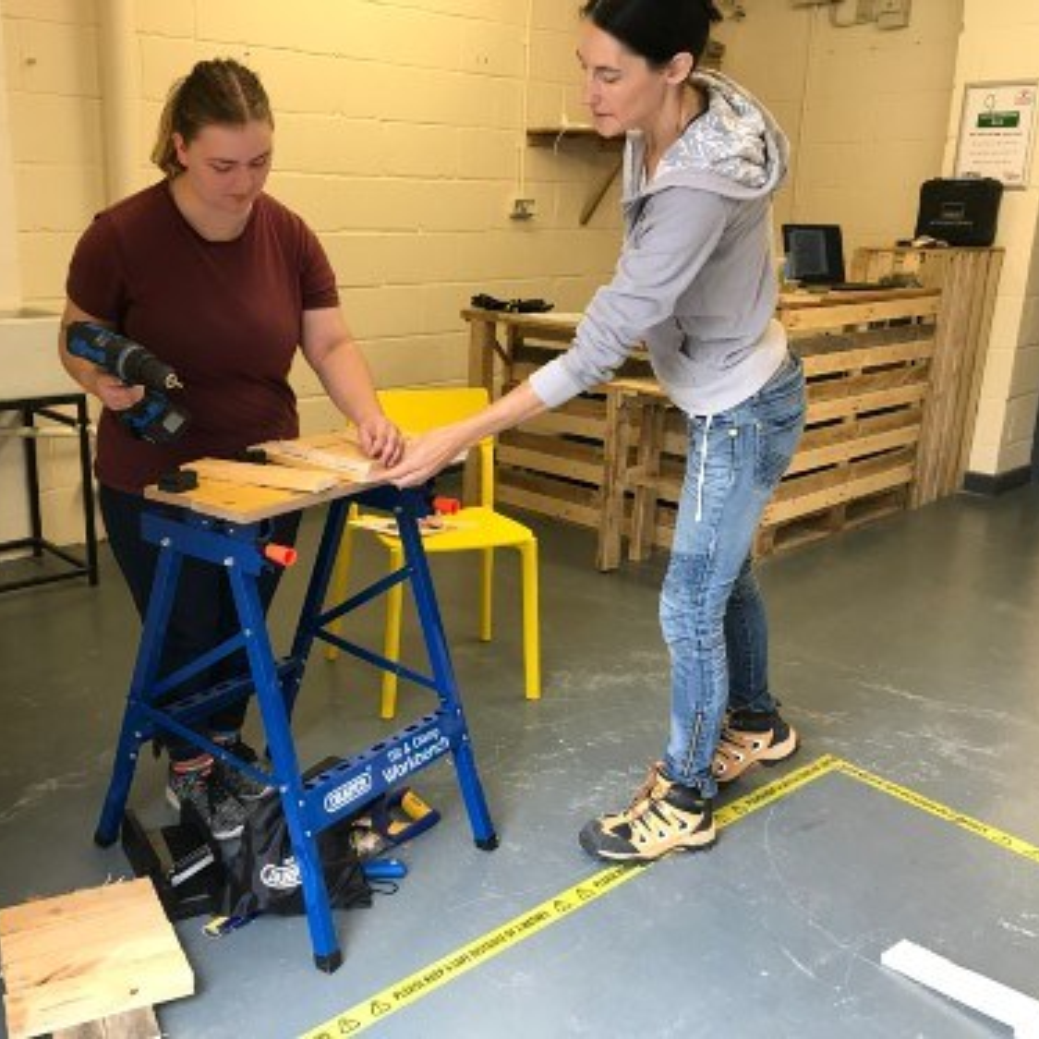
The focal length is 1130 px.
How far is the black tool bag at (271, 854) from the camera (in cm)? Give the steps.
Endpoints: (225, 889), (372, 889)
True size ≈ 26.6 cm
Size in the image = 372 - 225 = 147 px
Depth = focal length × true size / size in the image = 1130 × 26.6 / 147 = 204.5 cm
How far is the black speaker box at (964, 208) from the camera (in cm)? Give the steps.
Endpoints: (917, 210), (1000, 210)
True size ≈ 35.6 cm
Size in the image = 1000 - 917 = 83 px
Depth = focal length × true size / size in the image = 1130 × 35.6 / 83 = 484.7 cm
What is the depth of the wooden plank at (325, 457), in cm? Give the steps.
Endpoints: (259, 444), (378, 472)
True size ≈ 21.7 cm
Size in the image = √((378 - 259)² + (472 - 444)²) = 122 px
Depth = focal length × true size / size in the image = 1130 × 21.7 / 122 = 201.0 cm
